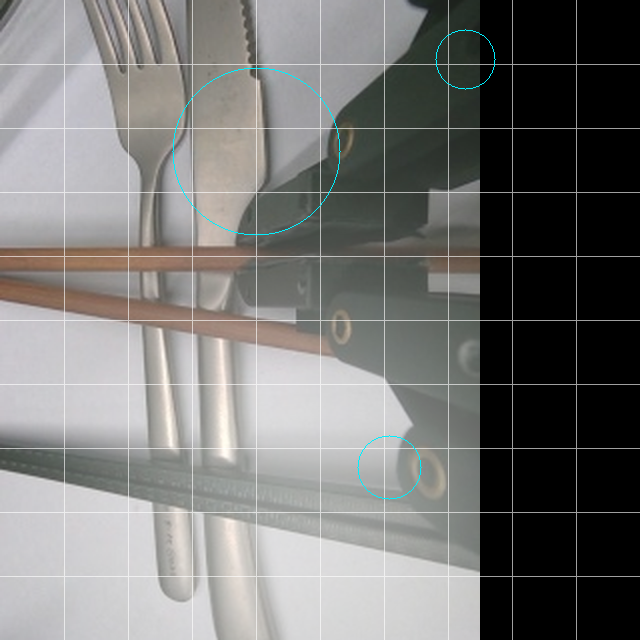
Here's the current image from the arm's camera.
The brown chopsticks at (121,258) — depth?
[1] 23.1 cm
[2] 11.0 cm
[2]
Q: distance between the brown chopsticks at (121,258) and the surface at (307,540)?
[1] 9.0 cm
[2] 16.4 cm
[1]
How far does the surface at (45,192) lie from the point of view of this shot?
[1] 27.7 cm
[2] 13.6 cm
[2]
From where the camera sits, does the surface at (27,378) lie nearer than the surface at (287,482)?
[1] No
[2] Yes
[1]
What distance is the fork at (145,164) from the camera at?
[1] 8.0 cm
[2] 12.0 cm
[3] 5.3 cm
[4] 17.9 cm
[2]
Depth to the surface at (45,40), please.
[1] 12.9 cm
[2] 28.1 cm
[1]
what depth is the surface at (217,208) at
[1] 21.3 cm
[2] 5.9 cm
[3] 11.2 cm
[3]
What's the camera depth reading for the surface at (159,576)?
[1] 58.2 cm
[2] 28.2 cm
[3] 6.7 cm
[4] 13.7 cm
[4]
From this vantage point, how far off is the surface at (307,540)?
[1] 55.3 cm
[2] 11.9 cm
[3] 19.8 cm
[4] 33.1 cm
[2]
